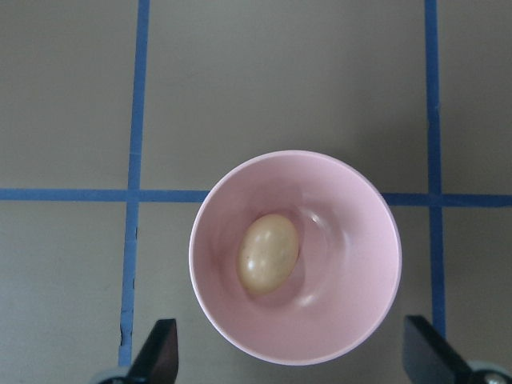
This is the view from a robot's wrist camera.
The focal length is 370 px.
**Question:** Give me a length estimate for the egg. No need to be exact.
**Answer:** 6 cm

**Question:** width of the egg? No need to be exact.
**Answer:** 4 cm

**Question:** how wide would u say the bowl is
No need to be exact.
**Answer:** 13 cm

